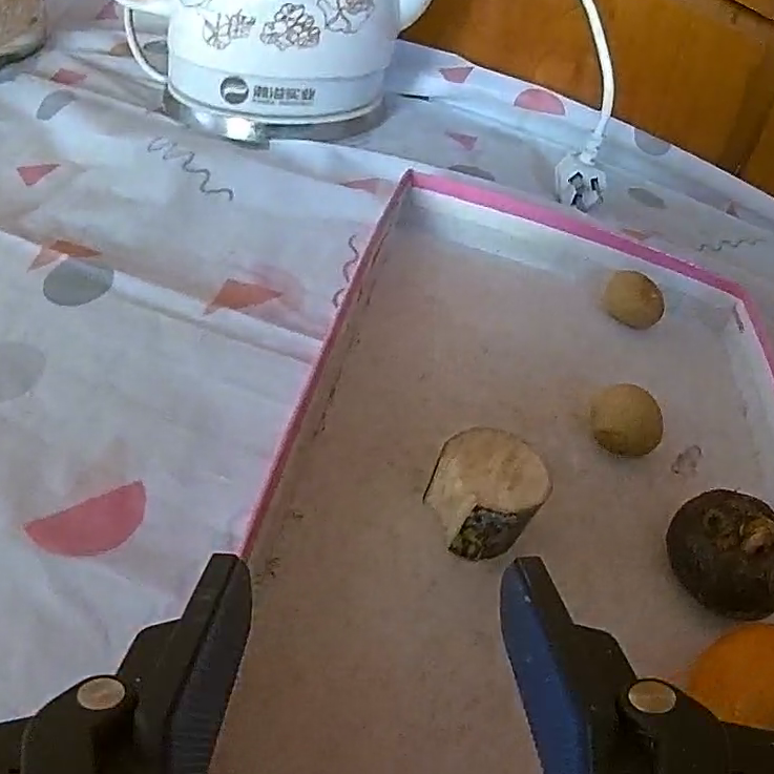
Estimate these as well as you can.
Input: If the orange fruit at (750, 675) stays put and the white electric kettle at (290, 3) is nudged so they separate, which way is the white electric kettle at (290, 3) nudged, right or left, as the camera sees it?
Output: left
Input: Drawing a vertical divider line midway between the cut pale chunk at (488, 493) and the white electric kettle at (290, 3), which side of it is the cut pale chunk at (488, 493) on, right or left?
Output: right
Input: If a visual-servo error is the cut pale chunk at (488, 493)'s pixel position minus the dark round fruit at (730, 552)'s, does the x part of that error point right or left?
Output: left
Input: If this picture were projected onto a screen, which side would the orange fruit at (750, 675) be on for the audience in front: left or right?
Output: right
